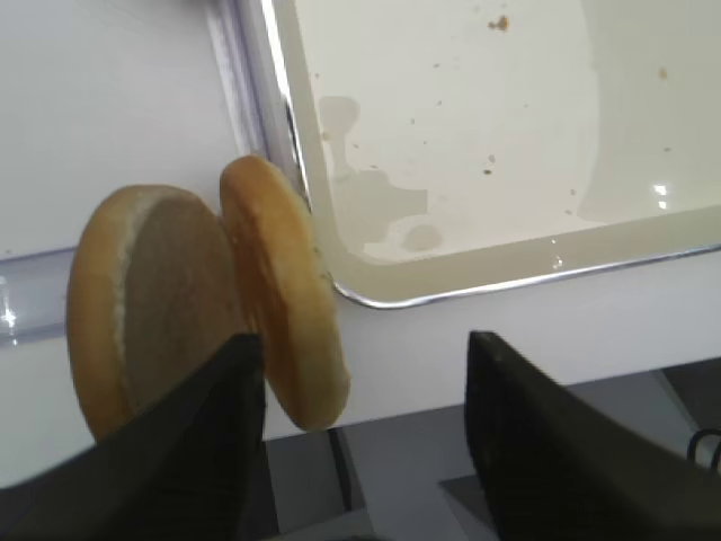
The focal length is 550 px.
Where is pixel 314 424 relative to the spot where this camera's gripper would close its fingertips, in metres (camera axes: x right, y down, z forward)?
(-0.015, 0.025, 0.041)

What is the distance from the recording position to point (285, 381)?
0.540 ft

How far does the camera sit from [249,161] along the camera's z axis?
0.560 feet

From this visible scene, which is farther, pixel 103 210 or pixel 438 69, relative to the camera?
pixel 438 69

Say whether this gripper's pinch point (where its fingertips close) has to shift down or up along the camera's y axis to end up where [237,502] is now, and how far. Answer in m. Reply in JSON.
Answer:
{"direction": "down", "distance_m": 0.018}

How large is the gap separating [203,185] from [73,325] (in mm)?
95

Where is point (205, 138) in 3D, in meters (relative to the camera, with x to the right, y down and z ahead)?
(-0.060, -0.041, 0.214)

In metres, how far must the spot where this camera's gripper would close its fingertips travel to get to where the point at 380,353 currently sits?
0.121

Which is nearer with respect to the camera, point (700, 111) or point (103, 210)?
point (103, 210)

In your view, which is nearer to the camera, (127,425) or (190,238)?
(127,425)

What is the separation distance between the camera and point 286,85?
19.0 cm

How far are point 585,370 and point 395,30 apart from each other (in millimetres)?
169

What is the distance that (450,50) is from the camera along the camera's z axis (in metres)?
0.214

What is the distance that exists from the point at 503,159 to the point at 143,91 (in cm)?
14.2

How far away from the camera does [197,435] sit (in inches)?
3.11

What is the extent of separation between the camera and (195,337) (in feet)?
0.586

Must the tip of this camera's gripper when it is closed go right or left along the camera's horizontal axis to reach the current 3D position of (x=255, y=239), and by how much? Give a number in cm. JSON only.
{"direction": "left", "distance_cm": 3.0}

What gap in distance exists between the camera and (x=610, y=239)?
0.745 ft

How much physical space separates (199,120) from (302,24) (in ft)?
0.174

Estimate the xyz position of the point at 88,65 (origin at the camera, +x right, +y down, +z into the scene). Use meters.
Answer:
(-0.100, -0.065, 0.204)

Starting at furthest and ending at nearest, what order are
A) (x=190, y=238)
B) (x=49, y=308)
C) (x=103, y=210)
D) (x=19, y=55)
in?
(x=49, y=308), (x=19, y=55), (x=190, y=238), (x=103, y=210)

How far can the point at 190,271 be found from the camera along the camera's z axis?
0.180 meters

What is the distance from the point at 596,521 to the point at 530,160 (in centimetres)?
18.3

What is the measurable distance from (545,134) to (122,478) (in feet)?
0.664

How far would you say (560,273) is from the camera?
0.211 m

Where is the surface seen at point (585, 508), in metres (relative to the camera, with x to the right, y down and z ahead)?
(0.025, 0.030, 0.063)

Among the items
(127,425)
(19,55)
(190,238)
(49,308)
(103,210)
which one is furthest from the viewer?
(49,308)
